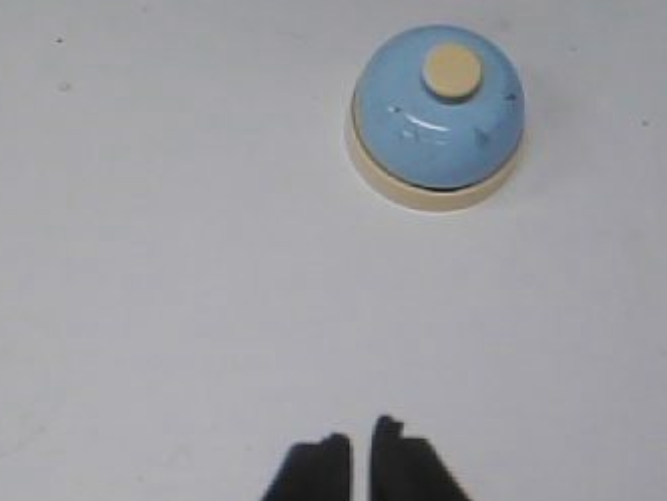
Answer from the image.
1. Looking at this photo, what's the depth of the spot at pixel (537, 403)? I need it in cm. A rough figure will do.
32 centimeters
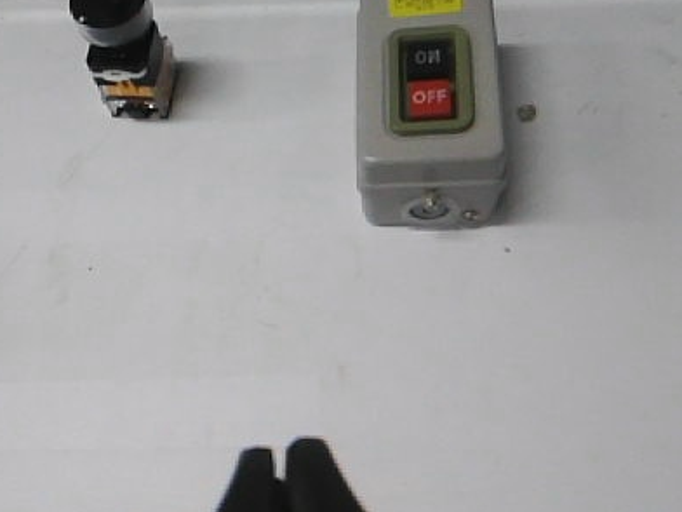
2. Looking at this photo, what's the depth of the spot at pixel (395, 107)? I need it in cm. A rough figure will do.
35 centimeters
